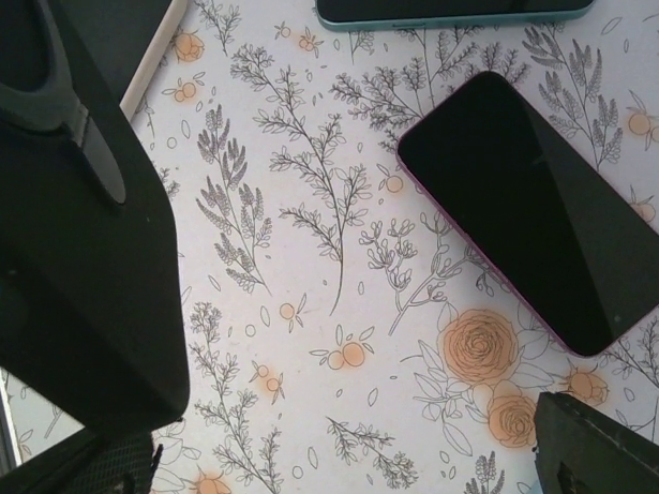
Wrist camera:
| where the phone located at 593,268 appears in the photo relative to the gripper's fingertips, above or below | above |
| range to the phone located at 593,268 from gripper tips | 7.2 inches |
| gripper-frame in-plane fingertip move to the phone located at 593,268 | right: 4.7 inches and down: 1.1 inches |
